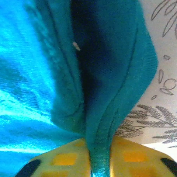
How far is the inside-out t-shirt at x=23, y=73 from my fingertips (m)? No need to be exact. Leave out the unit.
0.06
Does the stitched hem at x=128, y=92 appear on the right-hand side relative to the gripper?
yes
